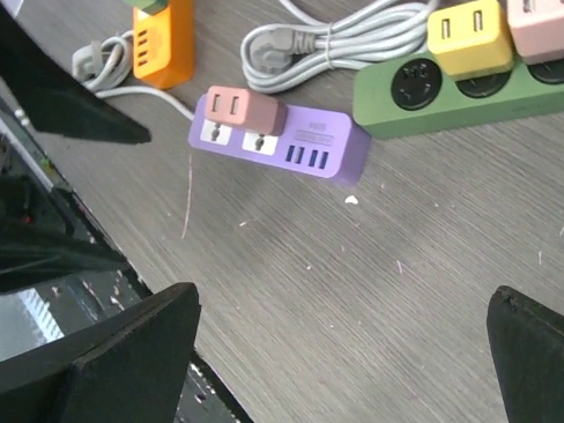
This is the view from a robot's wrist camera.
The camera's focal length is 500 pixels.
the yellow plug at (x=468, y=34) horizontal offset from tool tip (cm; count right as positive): 7
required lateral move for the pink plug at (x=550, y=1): right
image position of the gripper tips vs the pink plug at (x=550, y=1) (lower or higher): lower
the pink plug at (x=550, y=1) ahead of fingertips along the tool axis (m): 0.17
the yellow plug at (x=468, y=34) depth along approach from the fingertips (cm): 18
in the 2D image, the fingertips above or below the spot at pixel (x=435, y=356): above
